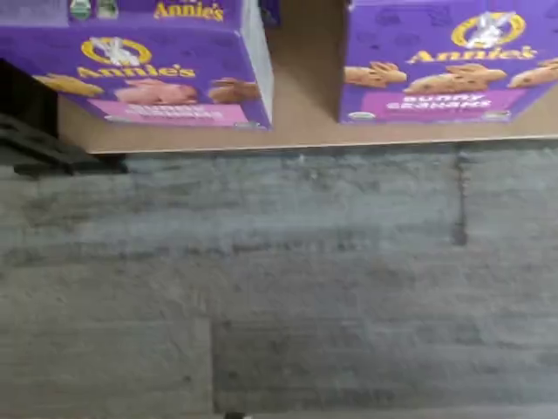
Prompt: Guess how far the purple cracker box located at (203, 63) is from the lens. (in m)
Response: 0.285 m

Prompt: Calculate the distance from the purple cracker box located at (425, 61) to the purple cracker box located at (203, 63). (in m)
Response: 0.124 m

